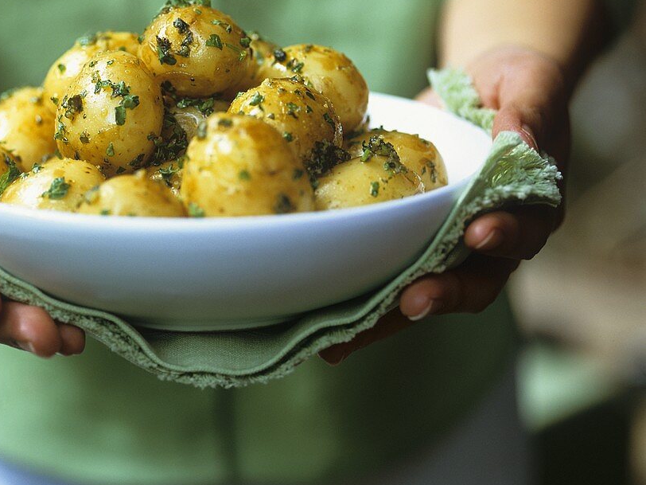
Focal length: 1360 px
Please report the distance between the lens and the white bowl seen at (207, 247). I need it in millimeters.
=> About 524 mm from the camera.
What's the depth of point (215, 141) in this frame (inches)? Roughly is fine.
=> It's 22 in away.
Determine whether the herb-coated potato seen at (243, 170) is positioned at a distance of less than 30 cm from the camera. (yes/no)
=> no
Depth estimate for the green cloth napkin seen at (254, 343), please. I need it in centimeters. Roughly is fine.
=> It's 58 cm away.
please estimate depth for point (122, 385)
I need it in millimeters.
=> Roughly 799 mm.
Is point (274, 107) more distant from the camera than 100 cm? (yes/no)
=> no
